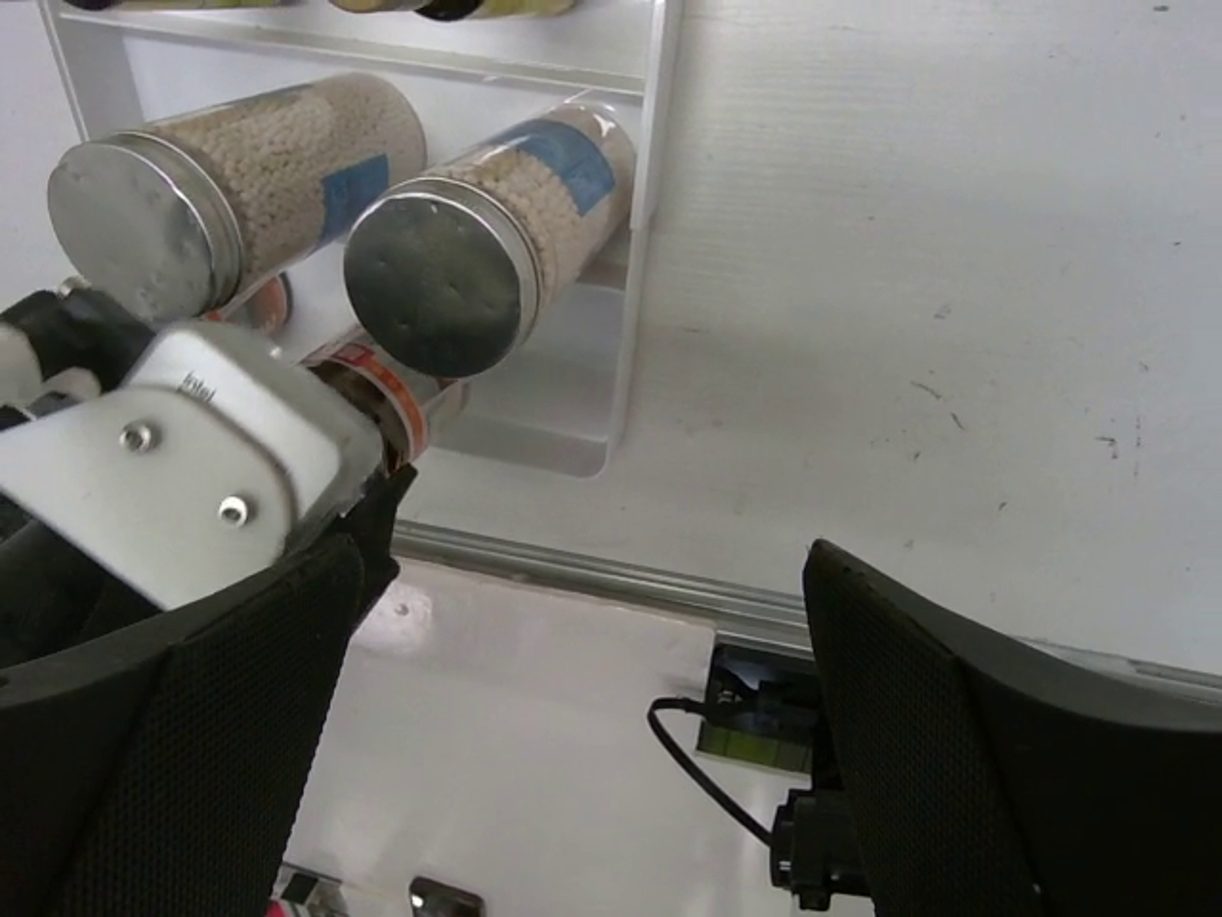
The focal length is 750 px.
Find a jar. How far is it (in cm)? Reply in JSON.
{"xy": [464, 253], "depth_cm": 20.7}
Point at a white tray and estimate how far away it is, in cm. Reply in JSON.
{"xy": [548, 409], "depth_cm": 40.7}
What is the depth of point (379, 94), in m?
0.325
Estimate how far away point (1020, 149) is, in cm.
29.2
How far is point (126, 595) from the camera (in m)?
0.180
